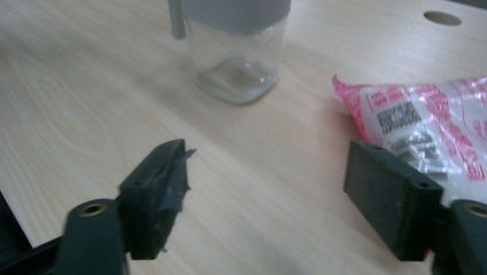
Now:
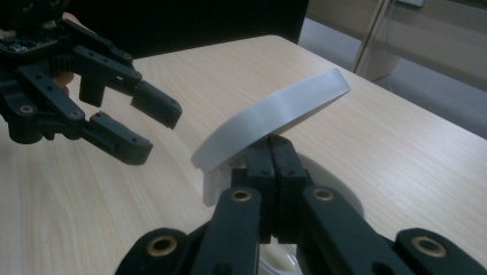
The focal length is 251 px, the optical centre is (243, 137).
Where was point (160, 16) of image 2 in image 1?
out of view
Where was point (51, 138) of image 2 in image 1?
moved
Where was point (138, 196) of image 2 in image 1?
[120, 58]
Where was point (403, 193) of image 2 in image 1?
[347, 26]
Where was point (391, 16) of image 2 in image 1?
out of view
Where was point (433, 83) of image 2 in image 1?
out of view
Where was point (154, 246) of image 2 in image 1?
on the gripper
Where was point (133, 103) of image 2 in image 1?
moved
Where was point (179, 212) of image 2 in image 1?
[160, 61]
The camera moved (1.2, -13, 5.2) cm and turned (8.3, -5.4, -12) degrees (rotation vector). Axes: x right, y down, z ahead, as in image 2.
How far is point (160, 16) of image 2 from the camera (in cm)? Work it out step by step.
Same point in image 1: out of view, so can't triangulate
Depth ≈ 66.8 cm
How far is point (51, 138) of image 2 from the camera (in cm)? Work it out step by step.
Same point in image 1: it moved, so can't triangulate
Depth ≈ 15.7 cm
